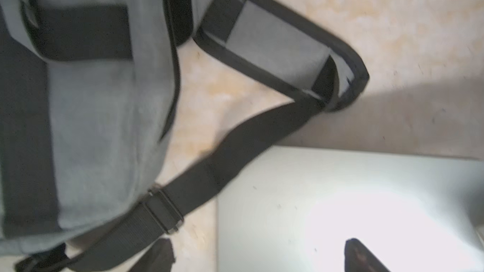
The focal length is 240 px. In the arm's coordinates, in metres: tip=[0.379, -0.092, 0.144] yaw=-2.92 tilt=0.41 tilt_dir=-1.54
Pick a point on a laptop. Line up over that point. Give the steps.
Laptop: pixel (307, 180)
Where the gripper would land: (237, 159)
Offset right in the image ~ 0.066 m
Offset up in the image ~ -0.021 m
Image right, in the arm's axes = (cos(yaw), sin(yaw)) = (cos(-2.92), sin(-2.92)) = (-0.976, -0.220)
Image up, in the arm's axes = (-sin(yaw), cos(yaw)) = (0.220, -0.976)
Move = offset right * image right + offset up * image up = 0.066 * (-0.976, -0.220) + (-0.021) * (0.220, -0.976) = (-0.069, 0.006) m
Target = tip + move = (0.379, -0.092) + (-0.069, 0.006) = (0.310, -0.086) m
Distance to move = sqrt((-0.069)**2 + 0.006**2) = 0.069 m
Lined up before moving (within 0.02 m)? 0.069 >= 0.02, so no
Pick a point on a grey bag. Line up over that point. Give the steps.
Grey bag: pixel (85, 107)
Where the gripper would land: (237, 159)
Offset right in the image ~ -0.101 m
Offset up in the image ~ 0.046 m
Image right, in the arm's axes = (cos(yaw), sin(yaw)) = (cos(-2.92), sin(-2.92)) = (-0.976, -0.220)
Image up, in the arm's axes = (-sin(yaw), cos(yaw)) = (0.220, -0.976)
Move = offset right * image right + offset up * image up = -0.101 * (-0.976, -0.220) + 0.046 * (0.220, -0.976) = (0.109, -0.023) m
Target = tip + move = (0.379, -0.092) + (0.109, -0.023) = (0.488, -0.115) m
Distance to move = sqrt(0.109**2 + (-0.023)**2) = 0.111 m
Lined up before moving (within 0.02 m)? 0.111 >= 0.02, so no
